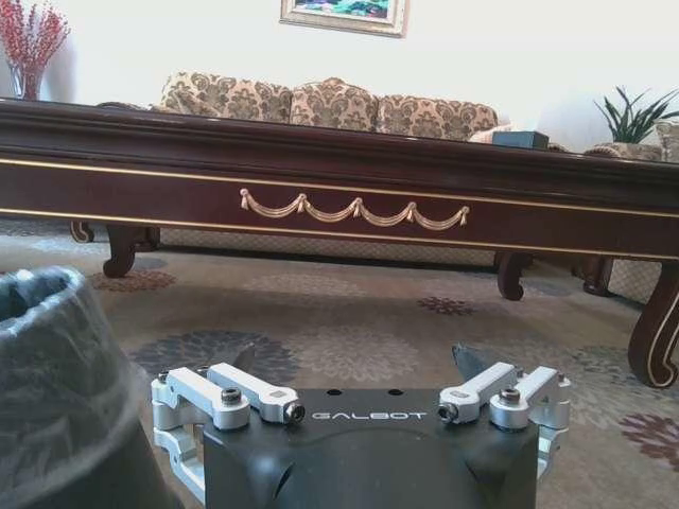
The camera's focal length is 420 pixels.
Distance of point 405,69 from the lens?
about 107.9 inches

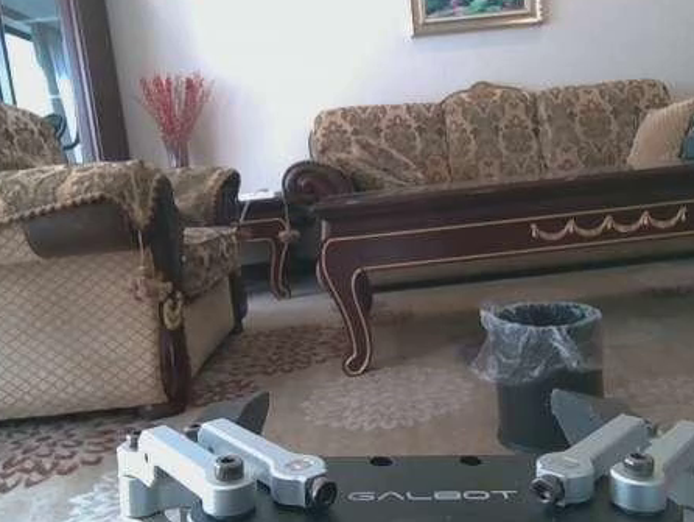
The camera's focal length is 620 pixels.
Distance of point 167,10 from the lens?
about 144.4 inches

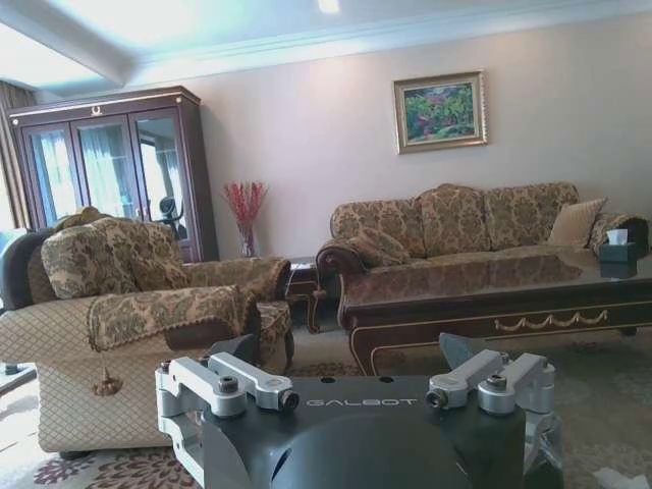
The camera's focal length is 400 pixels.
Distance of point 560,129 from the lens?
about 138.5 inches

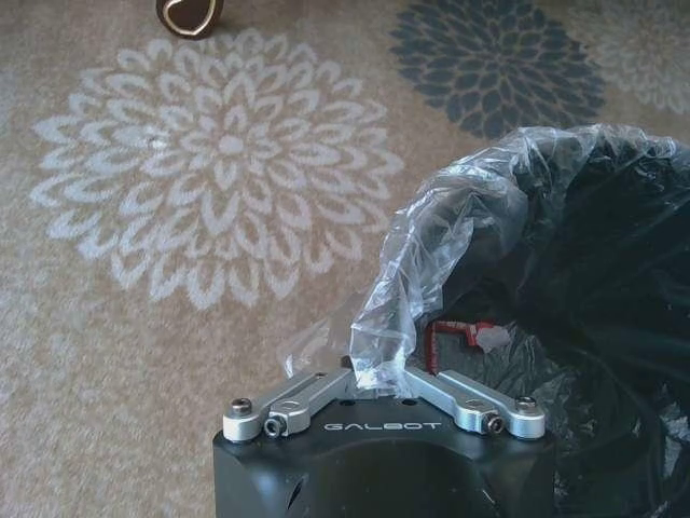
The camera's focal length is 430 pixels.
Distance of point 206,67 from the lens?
about 23.5 inches

